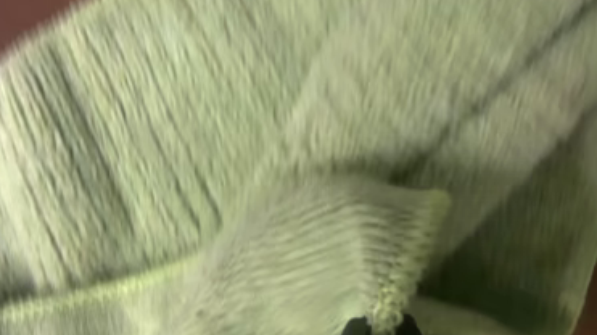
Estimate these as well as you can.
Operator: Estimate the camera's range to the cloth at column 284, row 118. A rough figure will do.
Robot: 16cm
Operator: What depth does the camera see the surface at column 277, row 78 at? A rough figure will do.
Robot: 16cm
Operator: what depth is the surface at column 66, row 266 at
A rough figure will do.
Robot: 18cm
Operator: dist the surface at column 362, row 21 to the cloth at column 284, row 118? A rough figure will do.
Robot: 4cm
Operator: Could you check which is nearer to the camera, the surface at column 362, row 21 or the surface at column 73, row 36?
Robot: The surface at column 362, row 21
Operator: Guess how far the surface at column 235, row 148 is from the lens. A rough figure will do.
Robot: 16cm
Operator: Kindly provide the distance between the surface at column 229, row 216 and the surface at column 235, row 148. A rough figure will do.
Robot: 2cm
